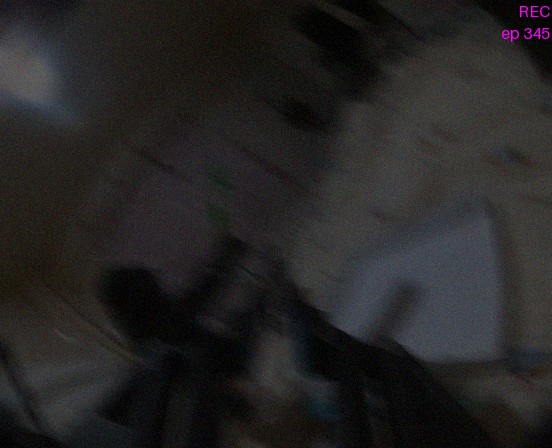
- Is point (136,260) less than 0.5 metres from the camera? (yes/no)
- No
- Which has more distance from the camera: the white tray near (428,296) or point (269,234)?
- Point (269,234)
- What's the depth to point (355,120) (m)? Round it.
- 0.8 metres
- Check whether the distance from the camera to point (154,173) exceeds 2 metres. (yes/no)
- No
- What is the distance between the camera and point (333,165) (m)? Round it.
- 1.3 metres
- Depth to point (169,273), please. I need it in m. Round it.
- 1.4 metres
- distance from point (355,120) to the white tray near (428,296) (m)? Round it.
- 0.8 metres
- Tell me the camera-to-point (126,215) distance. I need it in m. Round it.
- 1.3 metres
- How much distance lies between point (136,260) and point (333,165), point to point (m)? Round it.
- 1.5 metres
